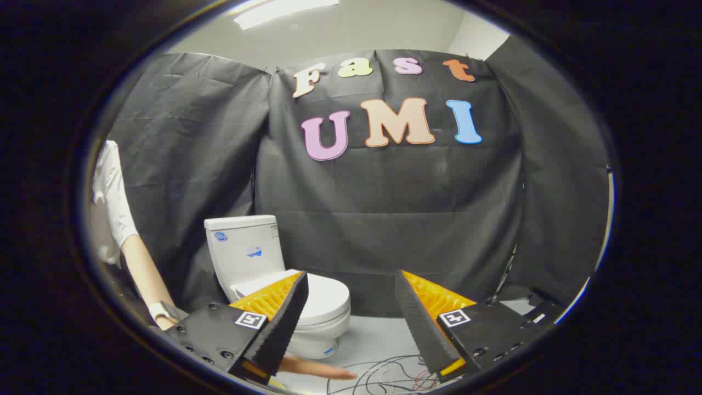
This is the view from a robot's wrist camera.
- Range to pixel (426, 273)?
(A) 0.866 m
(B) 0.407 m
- (A)
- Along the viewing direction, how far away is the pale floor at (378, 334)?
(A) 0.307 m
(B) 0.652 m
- (B)
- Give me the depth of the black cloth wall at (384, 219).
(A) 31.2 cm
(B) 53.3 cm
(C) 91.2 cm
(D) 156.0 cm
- (C)
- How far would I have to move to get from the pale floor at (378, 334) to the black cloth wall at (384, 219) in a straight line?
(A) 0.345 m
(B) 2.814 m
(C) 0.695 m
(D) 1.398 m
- (C)
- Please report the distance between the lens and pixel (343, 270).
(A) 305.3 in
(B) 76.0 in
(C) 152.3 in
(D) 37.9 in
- (D)
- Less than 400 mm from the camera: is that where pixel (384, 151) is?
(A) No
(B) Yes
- (A)
